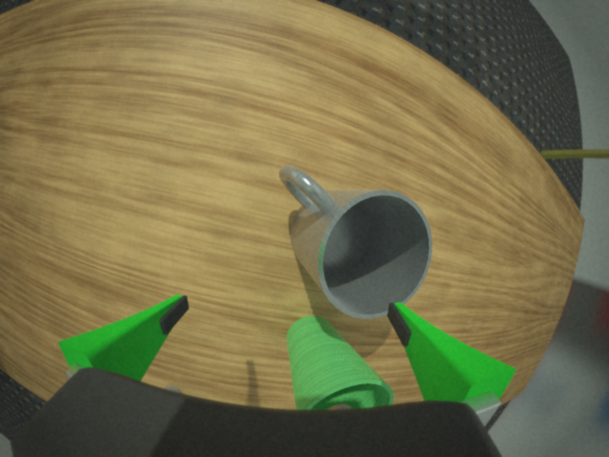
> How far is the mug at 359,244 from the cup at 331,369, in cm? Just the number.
12.1
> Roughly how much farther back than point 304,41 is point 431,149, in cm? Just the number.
4.6
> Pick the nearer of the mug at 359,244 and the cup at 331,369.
cup
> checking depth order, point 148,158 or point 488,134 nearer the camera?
point 148,158
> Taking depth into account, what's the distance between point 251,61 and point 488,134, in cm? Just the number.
31.3
